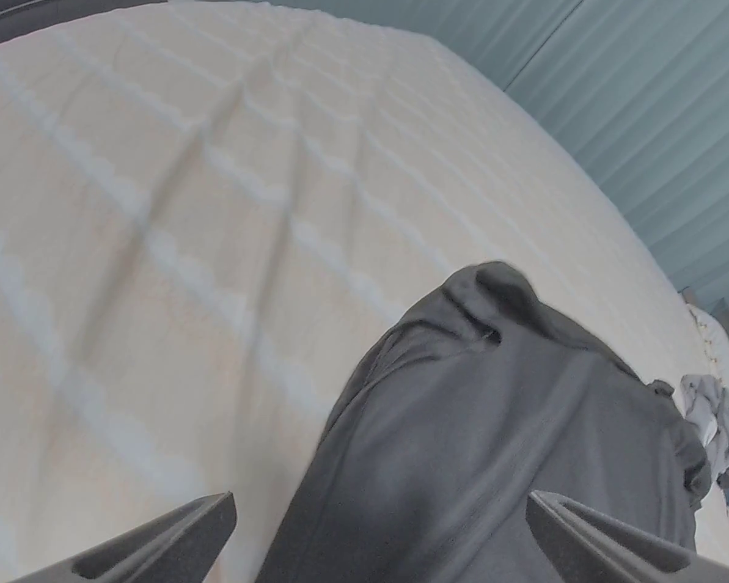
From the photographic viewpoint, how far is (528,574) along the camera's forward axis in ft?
0.41

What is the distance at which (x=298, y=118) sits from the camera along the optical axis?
264 mm

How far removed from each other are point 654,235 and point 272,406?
175.8 cm

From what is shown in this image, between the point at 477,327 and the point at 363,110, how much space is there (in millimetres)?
262

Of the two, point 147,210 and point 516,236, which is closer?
point 147,210

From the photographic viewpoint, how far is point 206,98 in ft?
0.75

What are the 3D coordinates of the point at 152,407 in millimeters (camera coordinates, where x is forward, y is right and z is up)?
(113, -90, -46)

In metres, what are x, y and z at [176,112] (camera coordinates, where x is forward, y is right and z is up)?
(0.210, -0.141, 0.140)

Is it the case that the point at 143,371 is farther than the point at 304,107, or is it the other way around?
the point at 304,107

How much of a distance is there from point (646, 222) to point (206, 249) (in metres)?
1.73

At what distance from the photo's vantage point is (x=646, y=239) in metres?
1.19

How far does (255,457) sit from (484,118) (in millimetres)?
678

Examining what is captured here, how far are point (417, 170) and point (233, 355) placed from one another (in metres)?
0.25

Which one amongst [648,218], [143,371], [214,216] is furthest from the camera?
[648,218]

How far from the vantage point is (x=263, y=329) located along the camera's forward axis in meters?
0.15

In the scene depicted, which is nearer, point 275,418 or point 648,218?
point 275,418

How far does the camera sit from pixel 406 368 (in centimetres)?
17.1

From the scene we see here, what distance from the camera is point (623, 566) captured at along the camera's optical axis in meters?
0.04

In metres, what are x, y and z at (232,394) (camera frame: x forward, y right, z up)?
(0.131, -0.059, -0.044)

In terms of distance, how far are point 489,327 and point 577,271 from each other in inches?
10.27

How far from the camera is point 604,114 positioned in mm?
1053

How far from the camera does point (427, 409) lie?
0.16 meters

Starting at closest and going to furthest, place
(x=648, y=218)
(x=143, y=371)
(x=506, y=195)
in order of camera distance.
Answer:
(x=143, y=371), (x=506, y=195), (x=648, y=218)
